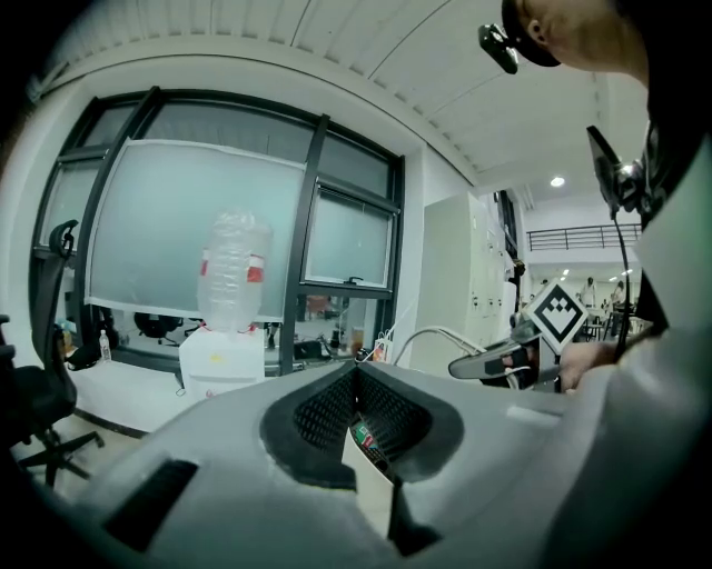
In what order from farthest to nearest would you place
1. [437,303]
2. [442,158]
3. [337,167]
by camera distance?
1. [442,158]
2. [337,167]
3. [437,303]

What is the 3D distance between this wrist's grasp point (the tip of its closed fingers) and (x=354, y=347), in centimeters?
168.1

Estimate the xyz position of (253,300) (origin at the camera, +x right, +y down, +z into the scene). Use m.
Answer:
(-0.392, 0.077, 0.577)

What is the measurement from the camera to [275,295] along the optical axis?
1111 millimetres

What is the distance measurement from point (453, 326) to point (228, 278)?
1.267 m

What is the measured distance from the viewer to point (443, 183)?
1568 millimetres

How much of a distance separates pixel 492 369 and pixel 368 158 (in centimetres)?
200.7

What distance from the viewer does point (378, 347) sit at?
134.1 cm

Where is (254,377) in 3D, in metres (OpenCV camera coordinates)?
(-0.363, 0.346, 0.495)

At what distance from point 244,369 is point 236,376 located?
0.039 meters

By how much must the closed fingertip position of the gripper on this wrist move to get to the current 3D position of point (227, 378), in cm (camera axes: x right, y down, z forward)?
(-45.4, 28.7, 33.8)

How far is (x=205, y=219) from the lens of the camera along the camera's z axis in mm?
850

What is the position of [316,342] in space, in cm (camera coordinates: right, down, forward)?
(-36.5, 57.6, 146.8)

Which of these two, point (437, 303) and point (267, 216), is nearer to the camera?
point (267, 216)

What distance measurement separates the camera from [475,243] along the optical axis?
101.6 cm

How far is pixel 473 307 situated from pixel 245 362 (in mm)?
1293

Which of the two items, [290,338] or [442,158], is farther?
[442,158]

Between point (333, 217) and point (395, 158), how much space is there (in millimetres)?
1148

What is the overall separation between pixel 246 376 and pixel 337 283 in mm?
915

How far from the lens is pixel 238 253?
49.9 centimetres

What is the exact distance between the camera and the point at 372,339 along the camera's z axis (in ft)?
5.680

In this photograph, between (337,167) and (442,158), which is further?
(442,158)

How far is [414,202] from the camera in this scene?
4.833 ft

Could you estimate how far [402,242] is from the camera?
156.9 centimetres

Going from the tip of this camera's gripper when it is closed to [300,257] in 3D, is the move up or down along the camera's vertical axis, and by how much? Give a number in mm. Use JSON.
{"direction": "up", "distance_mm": 215}

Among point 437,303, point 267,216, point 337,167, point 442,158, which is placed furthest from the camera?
point 442,158

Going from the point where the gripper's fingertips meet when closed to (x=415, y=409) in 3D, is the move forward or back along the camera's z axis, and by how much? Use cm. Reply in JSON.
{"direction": "back", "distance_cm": 5.5}
